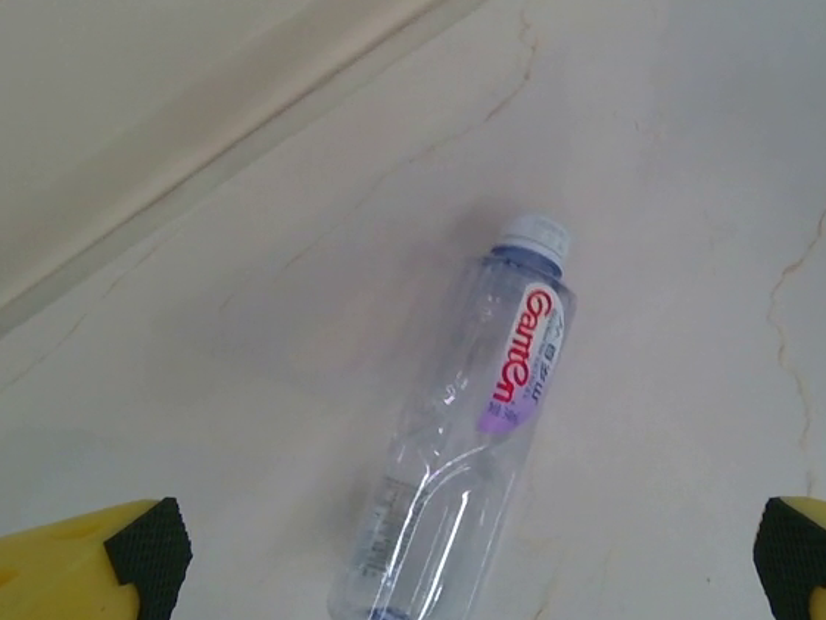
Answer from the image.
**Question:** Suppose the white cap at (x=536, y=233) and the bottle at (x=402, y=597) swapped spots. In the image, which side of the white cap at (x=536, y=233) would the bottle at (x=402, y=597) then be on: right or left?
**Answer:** Right

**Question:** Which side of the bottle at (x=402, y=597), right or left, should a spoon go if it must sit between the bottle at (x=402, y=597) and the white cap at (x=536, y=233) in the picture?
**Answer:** Right

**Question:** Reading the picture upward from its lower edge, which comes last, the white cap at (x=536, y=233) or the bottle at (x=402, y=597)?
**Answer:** The white cap

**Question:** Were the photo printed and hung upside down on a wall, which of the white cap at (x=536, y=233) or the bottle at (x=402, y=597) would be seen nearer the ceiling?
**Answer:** The bottle

